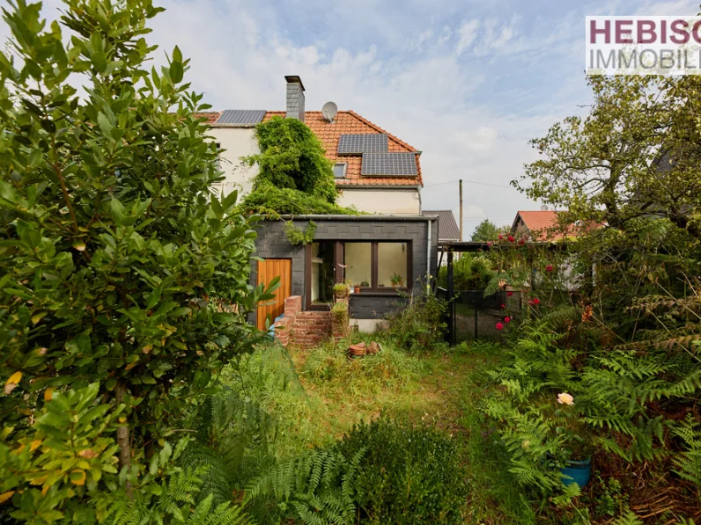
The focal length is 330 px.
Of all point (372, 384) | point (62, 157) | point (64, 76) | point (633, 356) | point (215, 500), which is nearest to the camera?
point (64, 76)

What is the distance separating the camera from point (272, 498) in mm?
2311

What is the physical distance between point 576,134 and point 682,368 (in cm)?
413

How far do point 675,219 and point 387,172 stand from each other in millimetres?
9388

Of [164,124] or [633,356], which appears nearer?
[164,124]

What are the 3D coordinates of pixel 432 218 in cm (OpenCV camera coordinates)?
(203, -108, 789)

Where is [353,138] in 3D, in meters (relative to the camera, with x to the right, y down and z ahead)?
(0.17, -5.46, 14.35)

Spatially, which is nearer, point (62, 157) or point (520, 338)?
point (62, 157)

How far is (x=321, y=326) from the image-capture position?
7.99 metres

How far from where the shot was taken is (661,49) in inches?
170

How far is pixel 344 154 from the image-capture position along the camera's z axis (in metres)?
13.7

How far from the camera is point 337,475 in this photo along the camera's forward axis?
2431mm

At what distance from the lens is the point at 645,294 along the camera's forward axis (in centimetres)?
407

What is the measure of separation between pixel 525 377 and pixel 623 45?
522cm

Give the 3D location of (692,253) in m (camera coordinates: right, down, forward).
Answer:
(4.31, -0.11, 3.90)

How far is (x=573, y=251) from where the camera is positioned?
544cm

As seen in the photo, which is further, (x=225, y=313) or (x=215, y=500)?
(x=215, y=500)

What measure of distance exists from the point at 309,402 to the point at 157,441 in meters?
2.87

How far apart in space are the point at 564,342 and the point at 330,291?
5.82 m

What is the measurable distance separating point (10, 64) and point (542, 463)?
387cm

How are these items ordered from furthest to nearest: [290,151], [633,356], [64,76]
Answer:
[290,151] > [633,356] > [64,76]

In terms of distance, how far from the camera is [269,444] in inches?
115

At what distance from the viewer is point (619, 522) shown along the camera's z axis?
2.15 metres
